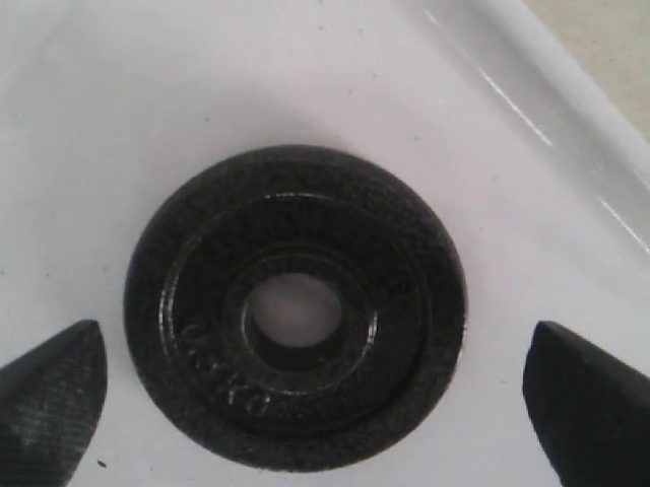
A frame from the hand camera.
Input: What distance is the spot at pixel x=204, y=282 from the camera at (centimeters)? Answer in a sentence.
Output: Judging by eye, the spot at pixel x=204, y=282 is 12.8 cm from the camera.
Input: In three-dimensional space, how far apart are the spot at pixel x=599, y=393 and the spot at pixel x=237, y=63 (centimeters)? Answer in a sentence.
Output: The segment joining the spot at pixel x=599, y=393 and the spot at pixel x=237, y=63 has a length of 10.8 cm.
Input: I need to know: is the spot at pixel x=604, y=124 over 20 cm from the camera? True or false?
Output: false
